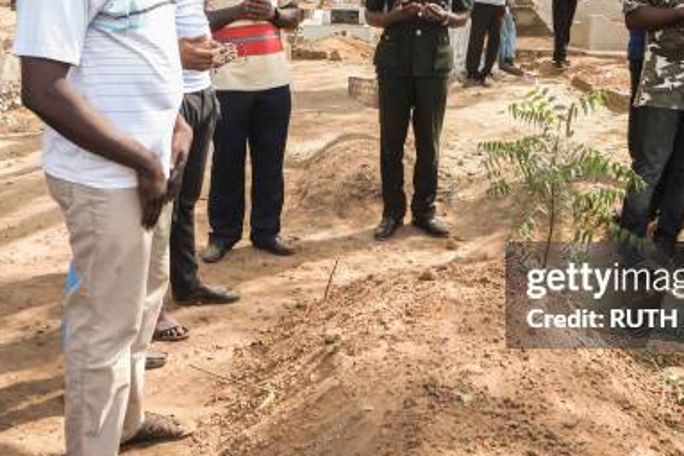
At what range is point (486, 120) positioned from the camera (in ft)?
25.6

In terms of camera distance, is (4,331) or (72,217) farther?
(4,331)

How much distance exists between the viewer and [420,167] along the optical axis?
16.9 feet

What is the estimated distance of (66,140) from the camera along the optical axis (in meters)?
2.23

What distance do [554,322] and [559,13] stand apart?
832 cm

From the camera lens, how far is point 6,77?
1130cm

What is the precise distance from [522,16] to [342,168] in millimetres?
11935

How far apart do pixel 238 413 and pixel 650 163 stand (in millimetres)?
2128

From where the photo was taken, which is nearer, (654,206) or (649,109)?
(649,109)

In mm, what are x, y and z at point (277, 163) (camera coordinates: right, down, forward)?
(-364, -369, 4810)

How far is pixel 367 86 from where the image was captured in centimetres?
917

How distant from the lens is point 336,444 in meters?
2.65

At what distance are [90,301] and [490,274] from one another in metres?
1.98

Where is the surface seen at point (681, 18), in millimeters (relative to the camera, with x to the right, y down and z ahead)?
(1498, -921, 3557)

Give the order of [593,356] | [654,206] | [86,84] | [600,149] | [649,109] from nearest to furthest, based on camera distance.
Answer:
[86,84]
[593,356]
[649,109]
[654,206]
[600,149]

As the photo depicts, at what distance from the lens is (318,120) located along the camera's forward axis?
26.5 ft

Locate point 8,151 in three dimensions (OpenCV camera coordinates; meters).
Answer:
(-3.33, -0.78, 8.64)

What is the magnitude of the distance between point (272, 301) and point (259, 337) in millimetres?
398

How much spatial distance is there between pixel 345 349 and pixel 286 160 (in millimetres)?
3691

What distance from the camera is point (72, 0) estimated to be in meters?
2.04

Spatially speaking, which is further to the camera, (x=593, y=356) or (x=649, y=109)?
(x=649, y=109)

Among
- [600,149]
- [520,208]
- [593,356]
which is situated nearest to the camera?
[593,356]

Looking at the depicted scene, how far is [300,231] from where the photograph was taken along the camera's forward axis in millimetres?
5456
